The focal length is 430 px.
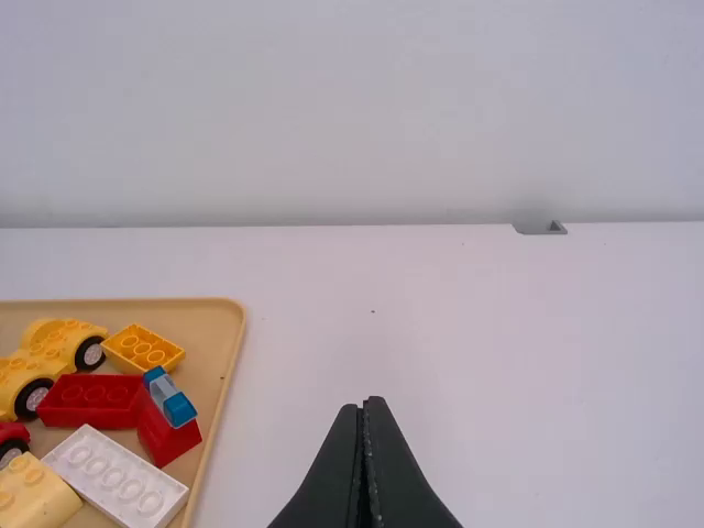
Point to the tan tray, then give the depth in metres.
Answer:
(209, 325), 0.391 metres

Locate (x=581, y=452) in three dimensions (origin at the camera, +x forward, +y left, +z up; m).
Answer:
(0.289, -0.149, -0.125)

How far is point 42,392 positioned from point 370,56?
0.444m

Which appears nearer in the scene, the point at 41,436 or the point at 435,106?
the point at 41,436

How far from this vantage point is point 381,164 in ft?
1.812

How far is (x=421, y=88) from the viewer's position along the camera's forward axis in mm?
503

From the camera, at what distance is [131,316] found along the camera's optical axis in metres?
0.400

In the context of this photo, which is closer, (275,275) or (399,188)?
(275,275)

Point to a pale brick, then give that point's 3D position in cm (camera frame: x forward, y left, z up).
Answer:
(33, 501), at (24.1, 18.5, -13.1)

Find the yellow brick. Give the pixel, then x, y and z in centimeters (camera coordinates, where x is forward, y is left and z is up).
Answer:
[143,348], at (33.9, 17.3, -6.3)

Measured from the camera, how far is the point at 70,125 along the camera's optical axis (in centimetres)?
51.4

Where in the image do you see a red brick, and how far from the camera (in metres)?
(94, 398), 0.298 metres

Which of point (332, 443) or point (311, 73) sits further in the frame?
point (311, 73)

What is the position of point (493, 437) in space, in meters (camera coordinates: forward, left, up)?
(0.299, -0.092, -0.119)

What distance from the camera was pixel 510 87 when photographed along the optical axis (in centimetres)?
50.5

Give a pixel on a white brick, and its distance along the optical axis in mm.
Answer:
(116, 479), 253 mm

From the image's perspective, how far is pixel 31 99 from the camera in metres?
0.498

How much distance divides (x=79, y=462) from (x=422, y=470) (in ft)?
0.705

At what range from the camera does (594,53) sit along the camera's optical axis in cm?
48.6

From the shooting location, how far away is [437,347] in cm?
37.3

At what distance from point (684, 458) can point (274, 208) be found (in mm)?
493

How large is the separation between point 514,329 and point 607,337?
8.3 cm

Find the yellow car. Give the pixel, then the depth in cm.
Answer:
(55, 347), 33.3 cm
